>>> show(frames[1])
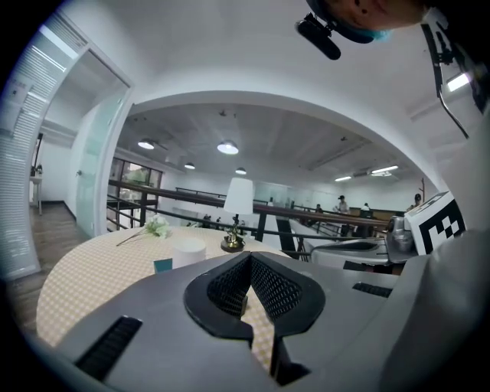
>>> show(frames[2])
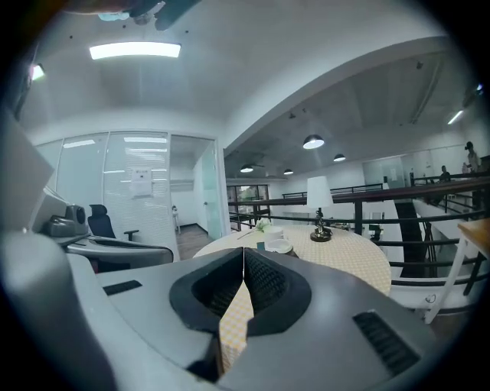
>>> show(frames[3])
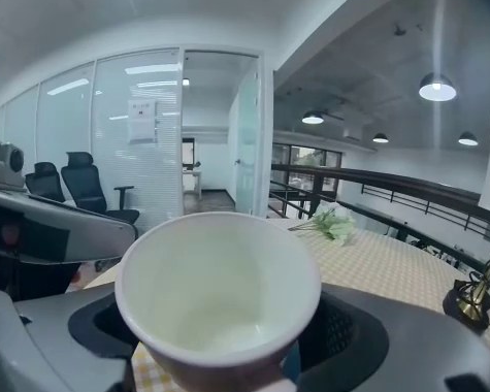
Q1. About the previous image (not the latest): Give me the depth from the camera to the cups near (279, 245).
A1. 37 cm

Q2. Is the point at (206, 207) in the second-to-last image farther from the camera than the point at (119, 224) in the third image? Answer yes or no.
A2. Yes

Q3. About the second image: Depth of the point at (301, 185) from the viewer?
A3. 593 cm

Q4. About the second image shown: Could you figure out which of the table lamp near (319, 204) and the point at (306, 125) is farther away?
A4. The point at (306, 125)

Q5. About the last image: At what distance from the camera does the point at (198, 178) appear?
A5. 382 cm

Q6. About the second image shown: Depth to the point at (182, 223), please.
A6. 404 cm

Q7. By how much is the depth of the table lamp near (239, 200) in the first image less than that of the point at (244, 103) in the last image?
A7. 157 cm

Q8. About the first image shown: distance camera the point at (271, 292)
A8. 7 cm

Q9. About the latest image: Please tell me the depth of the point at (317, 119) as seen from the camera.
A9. 333 cm

